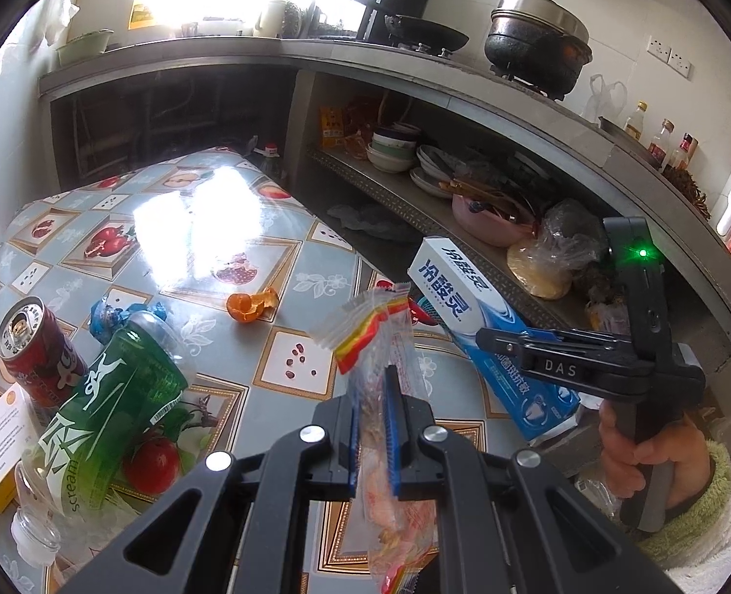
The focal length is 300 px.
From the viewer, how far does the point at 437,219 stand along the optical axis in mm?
772

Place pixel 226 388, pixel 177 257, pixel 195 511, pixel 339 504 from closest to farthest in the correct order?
pixel 195 511 → pixel 339 504 → pixel 226 388 → pixel 177 257

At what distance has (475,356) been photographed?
238 millimetres

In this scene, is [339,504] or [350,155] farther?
[350,155]

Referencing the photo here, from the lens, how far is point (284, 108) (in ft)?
3.588

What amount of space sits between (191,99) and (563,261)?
1.507 m

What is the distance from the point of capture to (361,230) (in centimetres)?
126.9

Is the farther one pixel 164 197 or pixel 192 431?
pixel 164 197

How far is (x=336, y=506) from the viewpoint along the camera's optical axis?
0.560 ft

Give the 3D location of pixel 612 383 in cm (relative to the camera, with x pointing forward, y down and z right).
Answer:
(10.9, 4.3, 12.5)

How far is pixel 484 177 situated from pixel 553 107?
1.594 ft

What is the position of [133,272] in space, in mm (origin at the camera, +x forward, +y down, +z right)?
(270, -31, -269)

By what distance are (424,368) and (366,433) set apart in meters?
0.176

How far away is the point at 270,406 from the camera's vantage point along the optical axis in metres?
0.215

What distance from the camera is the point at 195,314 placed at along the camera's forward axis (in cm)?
25.6

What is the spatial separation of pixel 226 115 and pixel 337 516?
1.538 metres

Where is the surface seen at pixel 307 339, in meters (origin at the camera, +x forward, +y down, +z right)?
(0.271, 0.039, -0.053)

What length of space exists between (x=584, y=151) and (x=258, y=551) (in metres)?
0.596

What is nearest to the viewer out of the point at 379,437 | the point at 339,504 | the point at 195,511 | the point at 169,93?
the point at 195,511

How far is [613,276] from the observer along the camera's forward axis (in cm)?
61.1

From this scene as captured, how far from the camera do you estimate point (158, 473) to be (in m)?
0.147

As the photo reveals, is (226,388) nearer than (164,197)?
Yes
